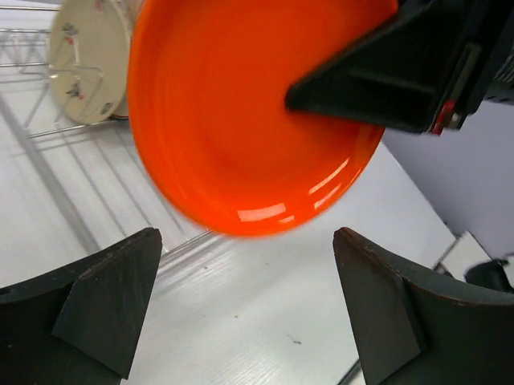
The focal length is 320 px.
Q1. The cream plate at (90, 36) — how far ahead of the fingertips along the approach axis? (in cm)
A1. 29.5 cm forward.

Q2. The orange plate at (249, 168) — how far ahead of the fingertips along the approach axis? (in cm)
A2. 3.5 cm forward.

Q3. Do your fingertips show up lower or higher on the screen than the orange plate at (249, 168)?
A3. In the 2D image, the fingertips appear lower than the orange plate at (249, 168).

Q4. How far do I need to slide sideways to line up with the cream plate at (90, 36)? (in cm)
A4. Approximately 19.1 cm left.

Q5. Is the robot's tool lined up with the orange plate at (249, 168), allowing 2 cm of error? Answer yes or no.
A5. yes

